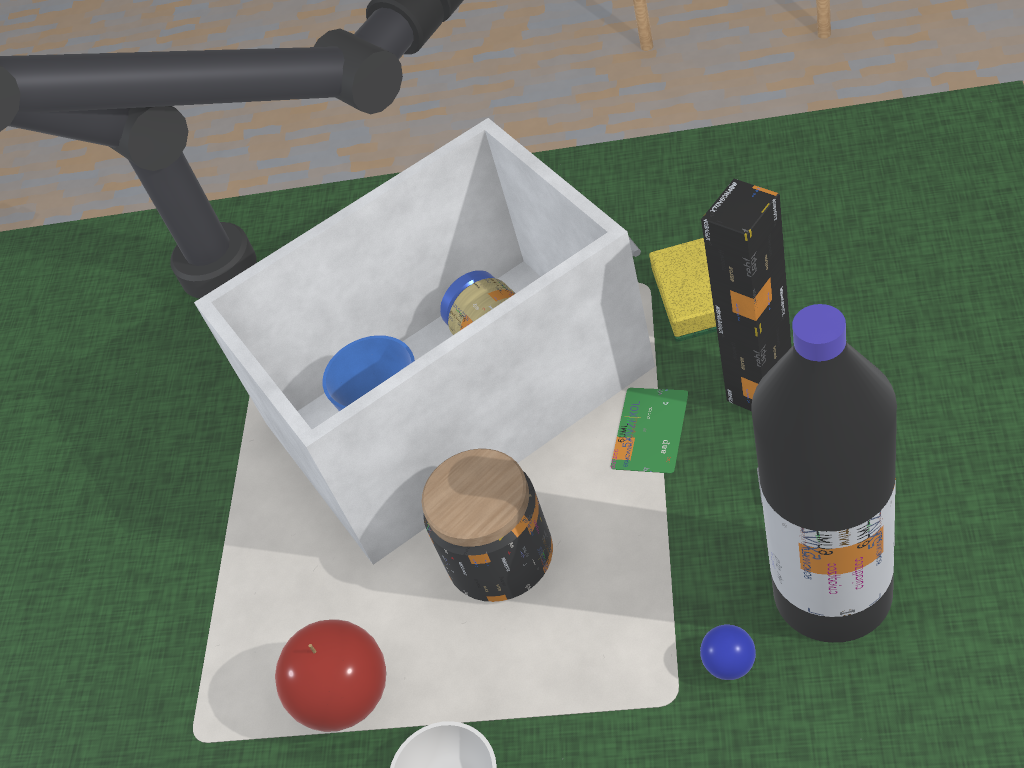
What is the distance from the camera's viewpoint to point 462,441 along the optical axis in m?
1.077

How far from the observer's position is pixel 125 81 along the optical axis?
3.718 ft

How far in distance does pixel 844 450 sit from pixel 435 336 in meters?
0.531

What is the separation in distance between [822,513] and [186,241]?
2.377ft

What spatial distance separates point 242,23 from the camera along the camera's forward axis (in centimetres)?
332.2

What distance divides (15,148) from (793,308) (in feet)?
8.299

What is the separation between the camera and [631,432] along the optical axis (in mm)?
1132

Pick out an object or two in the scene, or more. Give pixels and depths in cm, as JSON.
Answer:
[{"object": "box", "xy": [747, 285], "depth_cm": 99.0}, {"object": "bottle", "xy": [827, 480], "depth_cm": 81.4}]

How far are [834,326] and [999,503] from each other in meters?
0.341

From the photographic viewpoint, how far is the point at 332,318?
1181 mm

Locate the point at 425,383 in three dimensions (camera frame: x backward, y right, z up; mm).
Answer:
(-1010, -66, 0)

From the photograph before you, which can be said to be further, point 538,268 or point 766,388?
point 538,268

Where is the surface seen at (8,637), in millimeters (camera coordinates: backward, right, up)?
(-1139, -431, -217)

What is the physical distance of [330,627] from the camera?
3.256ft

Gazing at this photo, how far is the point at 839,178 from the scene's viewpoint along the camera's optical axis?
1266 mm

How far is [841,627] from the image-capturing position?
95.9 centimetres

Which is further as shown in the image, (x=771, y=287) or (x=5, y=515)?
(x=5, y=515)

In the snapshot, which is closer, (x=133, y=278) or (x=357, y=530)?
(x=357, y=530)
